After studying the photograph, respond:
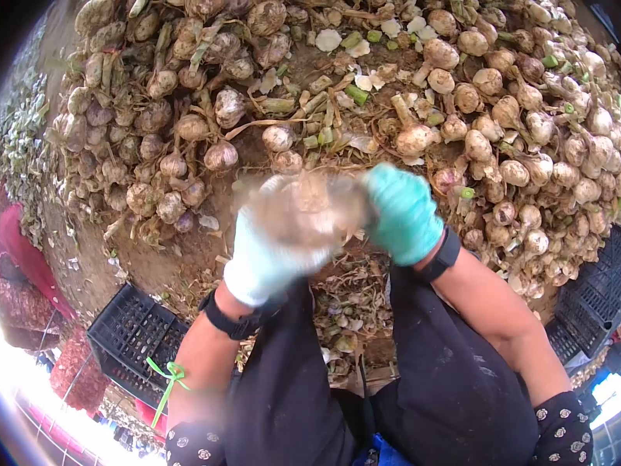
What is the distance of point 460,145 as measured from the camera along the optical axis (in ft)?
1.09

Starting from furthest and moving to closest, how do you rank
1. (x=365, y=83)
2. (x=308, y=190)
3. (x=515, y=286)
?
(x=515, y=286)
(x=365, y=83)
(x=308, y=190)

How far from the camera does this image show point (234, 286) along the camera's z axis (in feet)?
0.64

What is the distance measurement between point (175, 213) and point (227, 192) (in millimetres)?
100

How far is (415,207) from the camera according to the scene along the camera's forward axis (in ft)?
0.64

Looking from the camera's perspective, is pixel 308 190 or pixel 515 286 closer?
pixel 308 190

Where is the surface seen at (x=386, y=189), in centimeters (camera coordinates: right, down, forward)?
(6.5, -3.8, 19.6)

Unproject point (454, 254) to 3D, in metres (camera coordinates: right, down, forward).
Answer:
(0.151, 0.023, 0.218)

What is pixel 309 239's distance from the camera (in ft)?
0.55

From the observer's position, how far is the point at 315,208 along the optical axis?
0.589ft

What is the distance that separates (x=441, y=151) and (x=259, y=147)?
305 mm

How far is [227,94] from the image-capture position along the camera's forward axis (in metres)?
0.28

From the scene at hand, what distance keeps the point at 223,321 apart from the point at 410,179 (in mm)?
225

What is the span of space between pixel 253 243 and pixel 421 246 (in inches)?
6.09

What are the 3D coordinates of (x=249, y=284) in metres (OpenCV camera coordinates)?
(-0.050, 0.042, 0.186)

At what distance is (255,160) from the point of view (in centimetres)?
37.6

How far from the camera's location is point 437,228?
8.83 inches

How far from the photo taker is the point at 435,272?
23.0 centimetres

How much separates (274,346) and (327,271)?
24.1cm

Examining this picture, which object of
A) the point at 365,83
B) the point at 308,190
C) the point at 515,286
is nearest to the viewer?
the point at 308,190

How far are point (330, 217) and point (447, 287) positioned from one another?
156 millimetres
